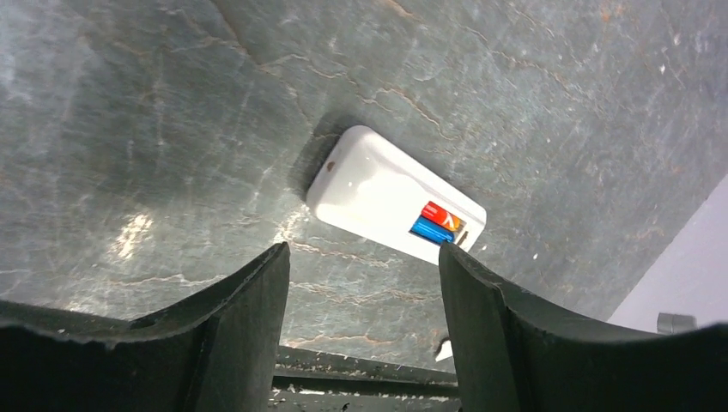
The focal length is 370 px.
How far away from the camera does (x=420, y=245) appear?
221mm

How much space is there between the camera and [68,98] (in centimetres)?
11.5

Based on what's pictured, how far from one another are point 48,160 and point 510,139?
24.3 centimetres

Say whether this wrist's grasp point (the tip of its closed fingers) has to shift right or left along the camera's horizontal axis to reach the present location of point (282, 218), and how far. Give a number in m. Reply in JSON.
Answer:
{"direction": "left", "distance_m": 0.040}

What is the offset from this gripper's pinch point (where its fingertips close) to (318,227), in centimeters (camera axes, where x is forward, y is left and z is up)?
(4.7, 2.5, 0.8)

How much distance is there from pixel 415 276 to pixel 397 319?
0.040 meters

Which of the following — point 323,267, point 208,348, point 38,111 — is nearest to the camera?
point 208,348

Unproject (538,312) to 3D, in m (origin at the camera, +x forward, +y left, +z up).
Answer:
(0.084, -0.039, -0.024)

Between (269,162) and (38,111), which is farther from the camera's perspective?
(269,162)

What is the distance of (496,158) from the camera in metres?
0.254

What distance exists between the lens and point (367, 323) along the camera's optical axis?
0.261 meters

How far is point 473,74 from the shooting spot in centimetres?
20.5

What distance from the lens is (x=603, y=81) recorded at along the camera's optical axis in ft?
0.933

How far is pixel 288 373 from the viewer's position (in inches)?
9.63

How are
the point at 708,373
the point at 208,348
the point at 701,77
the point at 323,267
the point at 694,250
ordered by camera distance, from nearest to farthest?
the point at 708,373 < the point at 208,348 < the point at 323,267 < the point at 701,77 < the point at 694,250

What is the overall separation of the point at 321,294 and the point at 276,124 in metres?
0.109

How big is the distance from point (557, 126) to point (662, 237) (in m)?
0.515

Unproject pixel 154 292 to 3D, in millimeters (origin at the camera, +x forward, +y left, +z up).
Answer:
(161, 95, -38)

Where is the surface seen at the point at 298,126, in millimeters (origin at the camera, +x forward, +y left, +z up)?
(162, 31, 35)

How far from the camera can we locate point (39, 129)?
11.5cm

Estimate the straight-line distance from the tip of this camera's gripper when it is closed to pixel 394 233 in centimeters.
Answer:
5.3

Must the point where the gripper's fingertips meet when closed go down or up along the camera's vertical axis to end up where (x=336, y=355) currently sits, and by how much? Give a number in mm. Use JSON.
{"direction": "down", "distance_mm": 87}

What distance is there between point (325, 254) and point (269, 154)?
71 mm

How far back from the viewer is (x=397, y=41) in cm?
16.9

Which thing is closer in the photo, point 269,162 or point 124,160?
point 124,160

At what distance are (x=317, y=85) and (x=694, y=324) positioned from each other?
32.0cm

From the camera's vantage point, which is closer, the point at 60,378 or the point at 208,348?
the point at 60,378
